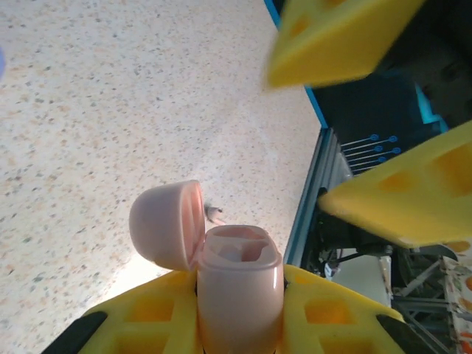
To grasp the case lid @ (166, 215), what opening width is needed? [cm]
From the image, the width of the case lid @ (166, 215) is estimated at 2.2cm.
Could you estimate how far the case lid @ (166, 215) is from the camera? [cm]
Looking through the camera, the case lid @ (166, 215) is about 7.6cm away.
